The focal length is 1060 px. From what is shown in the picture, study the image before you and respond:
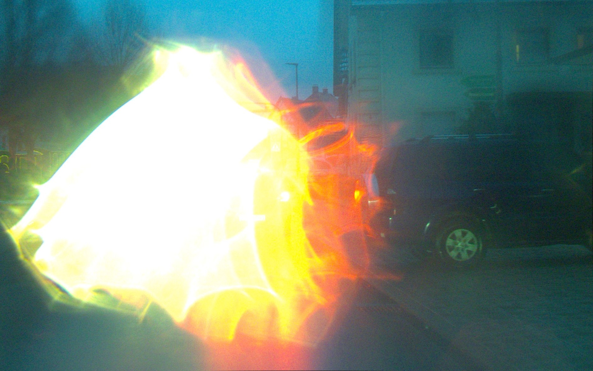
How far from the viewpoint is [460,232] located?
47.9 feet

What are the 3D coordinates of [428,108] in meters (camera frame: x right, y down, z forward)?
(4.31, -2.34, 34.02)

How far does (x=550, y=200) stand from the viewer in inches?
582

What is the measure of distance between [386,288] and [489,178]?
2440 mm

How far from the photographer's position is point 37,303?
97.7ft

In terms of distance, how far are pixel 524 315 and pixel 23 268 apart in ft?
70.3

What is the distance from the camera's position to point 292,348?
29.1ft

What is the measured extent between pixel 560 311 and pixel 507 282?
2.58m

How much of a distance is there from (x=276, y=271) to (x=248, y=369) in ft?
43.1

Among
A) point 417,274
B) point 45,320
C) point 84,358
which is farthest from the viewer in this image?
point 45,320

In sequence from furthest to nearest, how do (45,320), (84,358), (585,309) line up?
(45,320) → (585,309) → (84,358)

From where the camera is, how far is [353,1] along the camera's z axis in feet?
132

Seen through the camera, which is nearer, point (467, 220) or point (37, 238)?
point (467, 220)

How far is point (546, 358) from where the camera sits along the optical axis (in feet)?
27.3

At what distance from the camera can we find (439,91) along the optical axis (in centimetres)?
3402

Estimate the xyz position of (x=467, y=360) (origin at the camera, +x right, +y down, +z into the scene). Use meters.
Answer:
(1.38, 1.42, 8.46)

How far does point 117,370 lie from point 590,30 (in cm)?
2907

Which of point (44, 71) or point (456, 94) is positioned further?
point (456, 94)

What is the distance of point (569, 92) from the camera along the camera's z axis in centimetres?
3274

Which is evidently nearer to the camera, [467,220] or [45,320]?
[467,220]

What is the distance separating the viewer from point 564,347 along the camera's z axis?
28.6 ft

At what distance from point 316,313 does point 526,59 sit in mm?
24861

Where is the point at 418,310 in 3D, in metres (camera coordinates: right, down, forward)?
(1.34, 1.38, 11.45)
